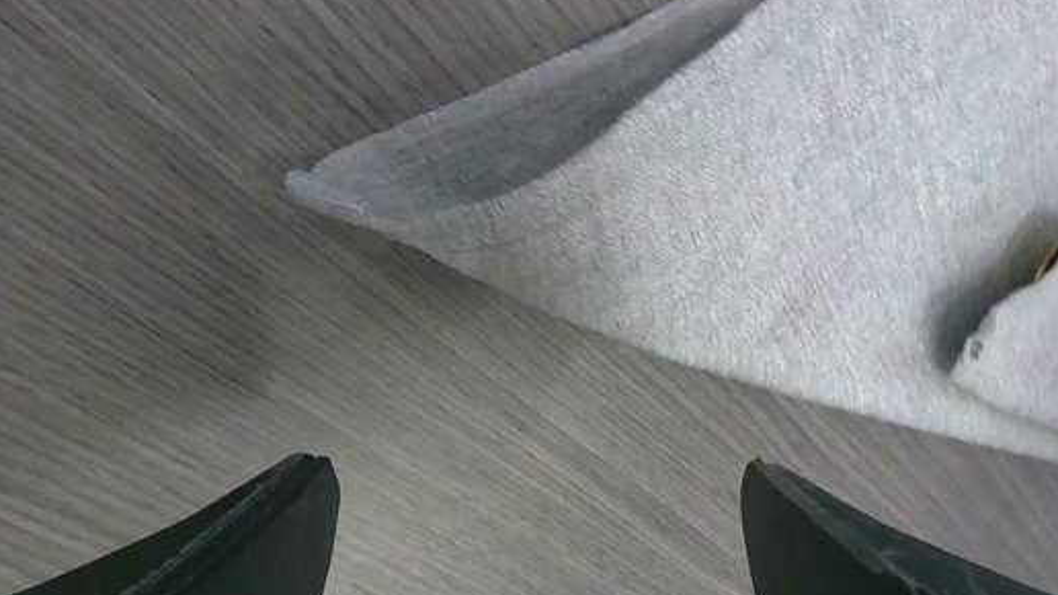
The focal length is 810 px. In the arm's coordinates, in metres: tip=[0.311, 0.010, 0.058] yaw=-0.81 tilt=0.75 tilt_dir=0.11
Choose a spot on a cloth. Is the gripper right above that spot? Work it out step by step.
Cloth: at (792, 179)
Where the gripper would land: (438, 408)
Gap right in the image ≈ 0.103 m
Gap up in the image ≈ 0.049 m
Image right, in the arm's axes = (cos(yaw), sin(yaw)) = (cos(-0.81), sin(-0.81)) = (0.689, -0.724)
Image up, in the arm's axes = (-sin(yaw), cos(yaw)) = (0.724, 0.689)
Move = gap right × image right + gap up × image up = 0.103 × (0.689, -0.724) + 0.049 × (0.724, 0.689) = (0.106, -0.041) m
Goal = tip + move = (0.311, 0.010) + (0.106, -0.041) = (0.417, -0.031) m
Distance to move = √(0.106² + (-0.041)²) = 0.114 m
Lined up (within 0.02 m)? 0.114 ≥ 0.02, so no
